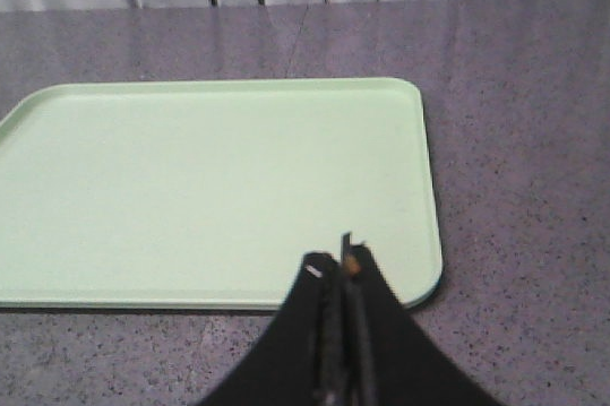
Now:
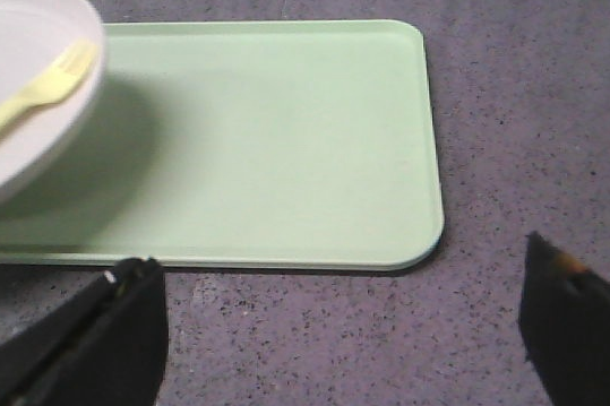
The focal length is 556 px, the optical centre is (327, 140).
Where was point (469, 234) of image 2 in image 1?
[467, 277]
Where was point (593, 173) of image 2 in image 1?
[584, 219]
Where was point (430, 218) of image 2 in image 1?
[430, 262]
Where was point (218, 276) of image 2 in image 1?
[228, 318]
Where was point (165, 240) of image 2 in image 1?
[175, 284]
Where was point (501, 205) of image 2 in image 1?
[498, 249]
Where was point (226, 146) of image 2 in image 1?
[235, 195]
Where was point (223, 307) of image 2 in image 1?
[232, 347]
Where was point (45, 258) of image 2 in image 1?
[63, 301]
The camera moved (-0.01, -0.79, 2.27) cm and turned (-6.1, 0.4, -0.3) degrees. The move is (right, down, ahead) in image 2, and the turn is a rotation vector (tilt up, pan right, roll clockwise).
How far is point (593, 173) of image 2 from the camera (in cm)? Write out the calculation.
In image 1: (584, 219)
Lens distortion: small
With the camera's turn undone = (584, 219) rotated by (6.1, -0.4, 0.3) degrees = (577, 160)
Parallax in x = 577 - 593 = -16 px
Pixels from centre = 577 - 327 = 250 px
Depth = (focal length · move right - pixels from centre · move ahead) / parallax = (556 · (-0.01) - 250 · 2.27) / (-16) = (-5.56 - 567.5) / (-16) = -573.06 / (-16) = 35.8 cm
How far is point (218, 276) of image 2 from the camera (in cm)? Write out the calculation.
In image 1: (228, 318)
Lens distortion: small
With the camera's turn undone = (228, 318) rotated by (6.1, -0.4, 0.3) degrees = (226, 254)
Parallax in y = 254 - 276 = -22 px
Pixels from centre = 254 - 140 = 114 px
Depth = (focal length · move down - pixels from centre · move ahead) / parallax = (556 · (-0.79) - 114 · 2.27) / (-22) = (-439.24 - 258.78) / (-22) = -698.02 / (-22) = 31.7 cm
